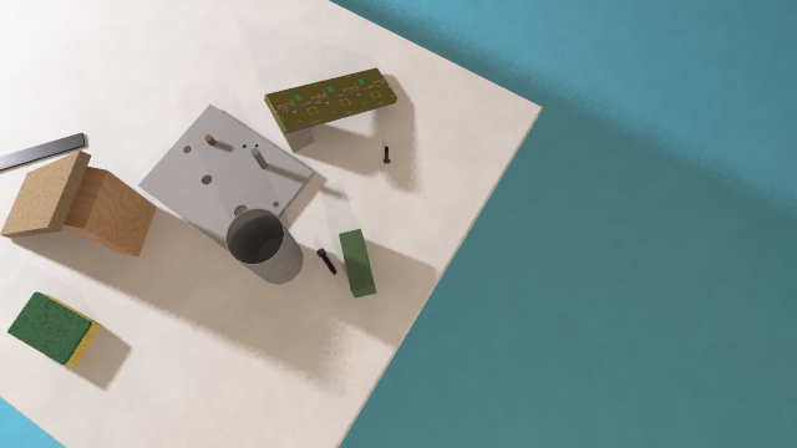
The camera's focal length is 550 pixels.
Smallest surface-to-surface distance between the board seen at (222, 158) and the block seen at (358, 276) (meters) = 0.102 m
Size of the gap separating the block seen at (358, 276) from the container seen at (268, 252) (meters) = 0.060 m
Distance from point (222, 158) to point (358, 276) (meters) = 0.294 m
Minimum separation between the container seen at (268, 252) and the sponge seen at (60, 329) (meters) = 0.229 m
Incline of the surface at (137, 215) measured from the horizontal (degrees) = 90 degrees
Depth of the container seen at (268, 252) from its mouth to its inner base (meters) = 0.121 m
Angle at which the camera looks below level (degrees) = 72 degrees
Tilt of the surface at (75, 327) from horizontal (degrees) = 0 degrees
